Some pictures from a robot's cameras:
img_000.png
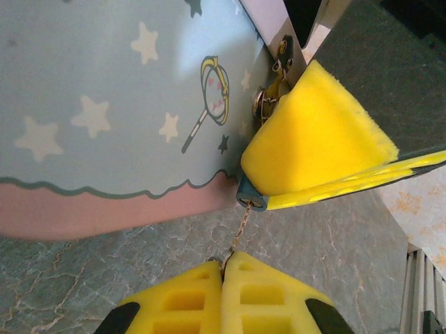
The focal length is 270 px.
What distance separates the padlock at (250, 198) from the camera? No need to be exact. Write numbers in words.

Nine centimetres

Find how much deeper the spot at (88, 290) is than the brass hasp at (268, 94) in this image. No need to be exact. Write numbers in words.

Six centimetres

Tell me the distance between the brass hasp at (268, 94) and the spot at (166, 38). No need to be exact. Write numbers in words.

Five centimetres

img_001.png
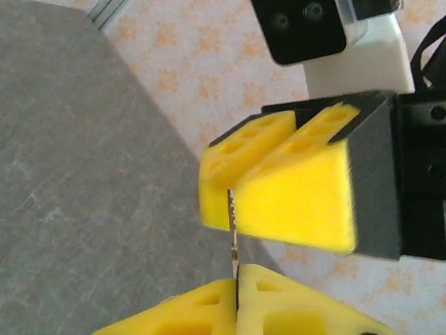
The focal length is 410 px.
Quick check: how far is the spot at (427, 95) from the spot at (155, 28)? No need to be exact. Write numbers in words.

Seventy-three centimetres

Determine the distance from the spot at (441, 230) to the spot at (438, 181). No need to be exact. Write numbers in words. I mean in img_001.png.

Two centimetres

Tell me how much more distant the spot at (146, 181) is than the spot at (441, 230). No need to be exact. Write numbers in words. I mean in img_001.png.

Forty-eight centimetres

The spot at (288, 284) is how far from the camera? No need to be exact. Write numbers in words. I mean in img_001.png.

Eight centimetres

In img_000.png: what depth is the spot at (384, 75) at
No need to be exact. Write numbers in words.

Eight centimetres

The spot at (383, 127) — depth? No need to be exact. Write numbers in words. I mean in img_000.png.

Seven centimetres

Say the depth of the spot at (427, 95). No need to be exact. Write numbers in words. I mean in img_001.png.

Sixteen centimetres

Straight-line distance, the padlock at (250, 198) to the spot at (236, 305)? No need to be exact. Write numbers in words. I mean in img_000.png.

Four centimetres

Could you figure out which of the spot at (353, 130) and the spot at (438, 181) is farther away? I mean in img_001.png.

The spot at (438, 181)

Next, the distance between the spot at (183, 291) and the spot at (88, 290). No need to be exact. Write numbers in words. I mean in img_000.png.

Eleven centimetres

